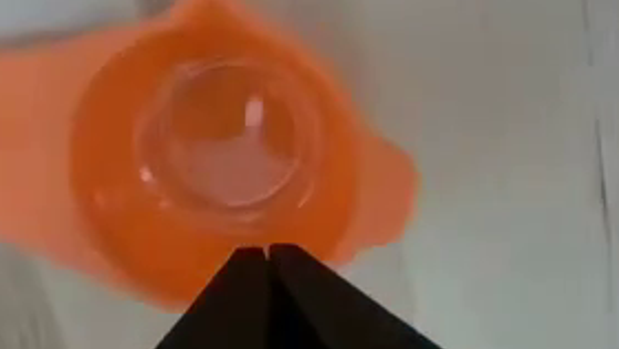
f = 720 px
Is the camera more than 200 millimetres away from the orange plastic cup at (204, 168)?
Answer: No
I'd like to know which is nearer the camera: the spot at (228, 288) or the spot at (611, 208). Answer in a sentence.
Answer: The spot at (228, 288) is the nearer one.
Could you estimate how far the spot at (312, 32) is from the camera, in millimeters? Tell me briefly.
Answer: Maybe 156 millimetres.
The spot at (93, 303) or the spot at (51, 65), which one's closer? Answer in a sentence.
Answer: The spot at (51, 65) sits closer.
Give the depth of the spot at (379, 78) relative to the camera. (Unit: millimeters) Tell me briefly.
Answer: Maybe 159 millimetres.
Could you estimate how far the spot at (597, 76) is from the camera, in millimeters? Tell me briefly.
Answer: Close to 162 millimetres.
Calculate the distance from the orange plastic cup at (204, 168) to the spot at (228, 288). (Unit: millimeters) Answer in a sentence.
Answer: I'd say 63 millimetres.
Estimate, in the real 3D scene, the distance from the spot at (597, 76) to the spot at (93, 303). (Unit: millimeters) Tell me briefly.
Answer: About 126 millimetres, straight-line.
